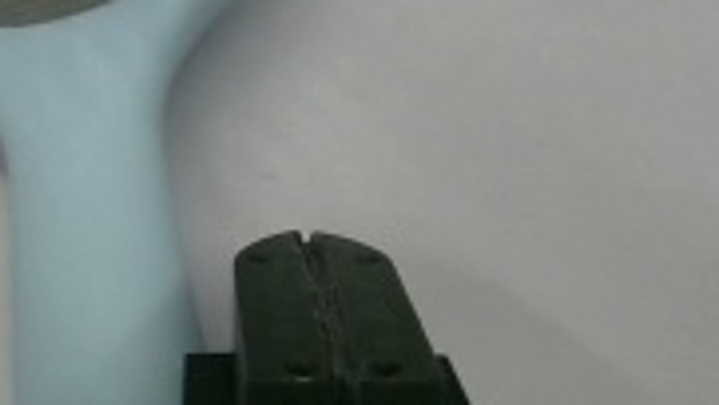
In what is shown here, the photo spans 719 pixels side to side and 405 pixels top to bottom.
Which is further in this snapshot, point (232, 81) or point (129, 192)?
point (232, 81)

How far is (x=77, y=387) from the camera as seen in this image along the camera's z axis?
8.7 cm

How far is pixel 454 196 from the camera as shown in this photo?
0.130 meters

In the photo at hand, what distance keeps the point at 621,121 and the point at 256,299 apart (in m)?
0.075

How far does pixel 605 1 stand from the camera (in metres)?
0.148

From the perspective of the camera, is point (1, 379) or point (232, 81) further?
point (232, 81)

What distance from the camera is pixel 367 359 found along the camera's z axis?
3.14 inches

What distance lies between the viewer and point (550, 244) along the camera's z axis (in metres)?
0.130

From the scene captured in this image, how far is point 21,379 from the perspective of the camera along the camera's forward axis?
0.289 ft

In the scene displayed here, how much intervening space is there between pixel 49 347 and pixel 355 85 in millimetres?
66

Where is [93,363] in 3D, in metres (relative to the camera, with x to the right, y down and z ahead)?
(-0.028, 0.017, 0.088)

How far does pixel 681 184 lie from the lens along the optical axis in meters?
0.137

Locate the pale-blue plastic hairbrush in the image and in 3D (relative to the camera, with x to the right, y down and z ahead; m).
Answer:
(77, 156), at (-0.031, -0.005, 0.093)

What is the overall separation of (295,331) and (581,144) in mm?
70

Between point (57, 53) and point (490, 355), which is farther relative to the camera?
point (490, 355)

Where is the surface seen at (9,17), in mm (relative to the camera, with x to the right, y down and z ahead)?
(-42, -22, 100)

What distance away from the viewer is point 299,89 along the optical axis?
13.3 centimetres

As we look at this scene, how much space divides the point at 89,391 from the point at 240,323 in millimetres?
18
